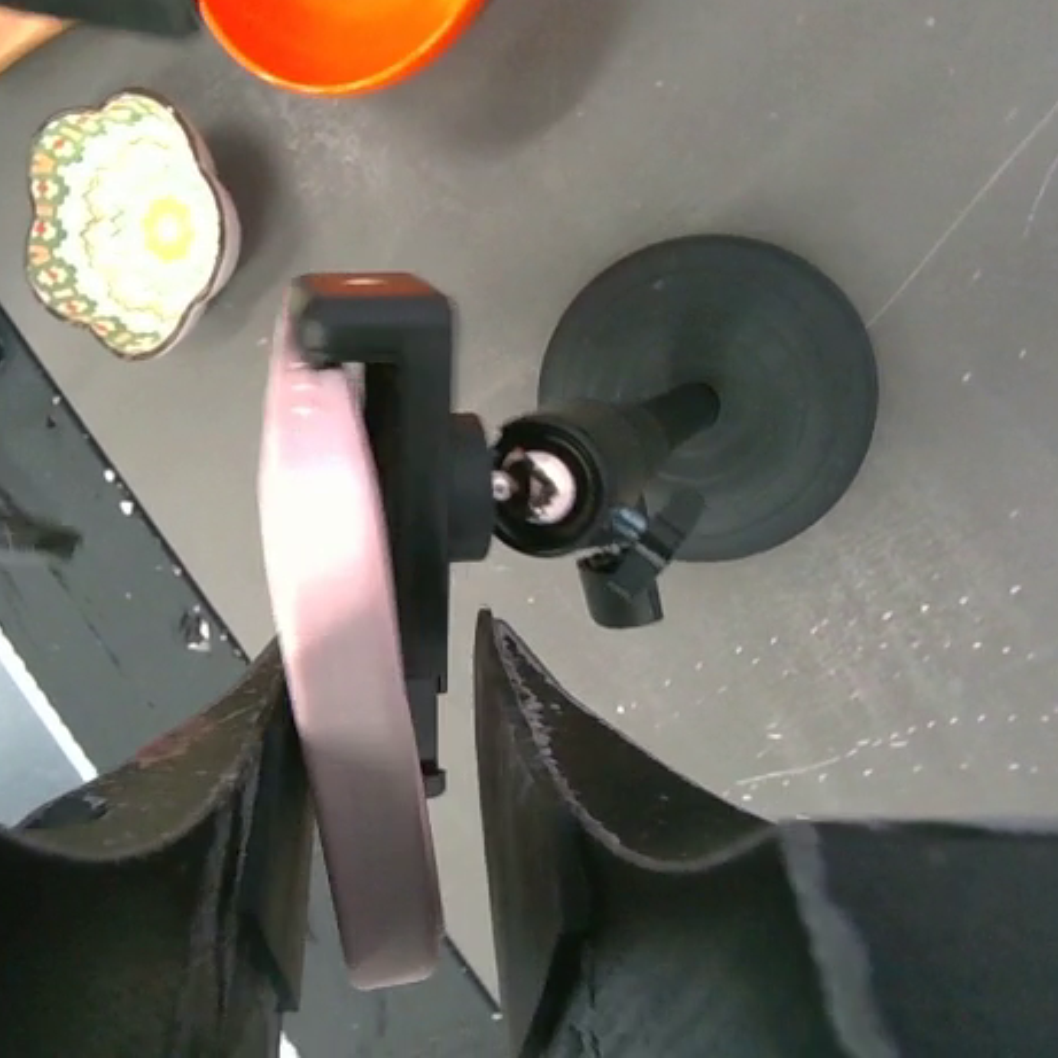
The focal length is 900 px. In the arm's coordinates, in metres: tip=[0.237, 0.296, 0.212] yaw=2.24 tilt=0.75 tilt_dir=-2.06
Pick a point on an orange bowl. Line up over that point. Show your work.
Orange bowl: pixel (315, 24)
Going straight down, the gripper lands at: (406, 636)
Gap right in the picture ≈ -0.099 m
Gap up in the picture ≈ 0.152 m
Picture right, in the arm's axes = (cos(yaw), sin(yaw)) = (cos(2.24), sin(2.24)) = (-0.620, 0.784)
Picture up, in the arm's axes = (-sin(yaw), cos(yaw)) = (-0.784, -0.620)
Move = gap right × picture right + gap up × picture up = -0.099 × (-0.620, 0.784) + 0.152 × (-0.784, -0.620) = (-0.058, -0.172) m
Goal = tip + move = (0.237, 0.296) + (-0.058, -0.172) = (0.179, 0.124) m
Distance to move = √((-0.058)² + (-0.172)²) = 0.182 m
Lined up already (within 0.02 m)? 0.182 ≥ 0.02, so no
